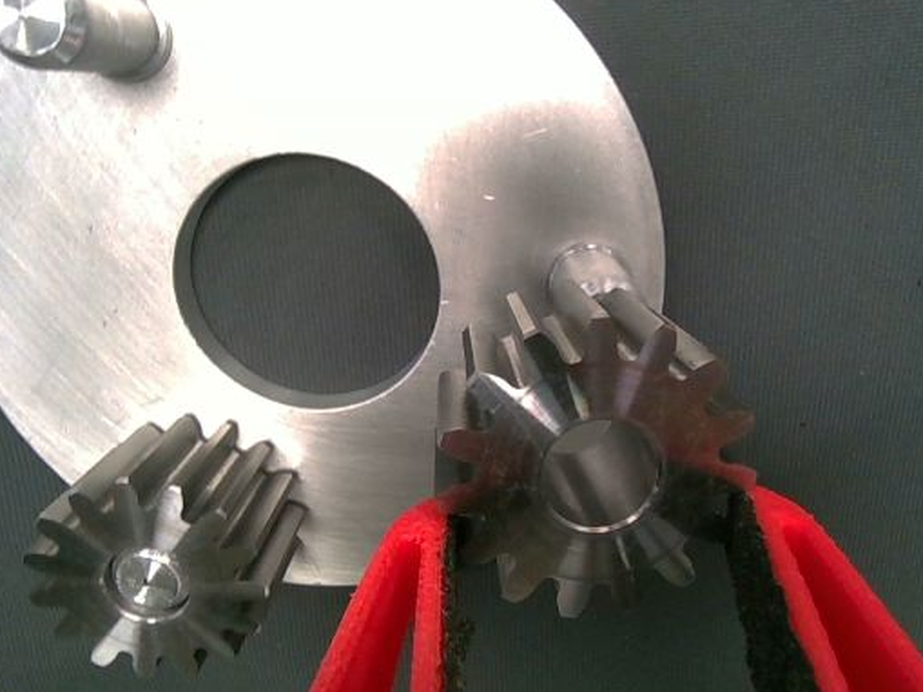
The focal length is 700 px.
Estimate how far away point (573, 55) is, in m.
0.116
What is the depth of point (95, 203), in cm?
12.1
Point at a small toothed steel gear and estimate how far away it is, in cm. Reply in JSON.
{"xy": [164, 553], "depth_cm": 11.5}
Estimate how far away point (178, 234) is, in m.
0.124
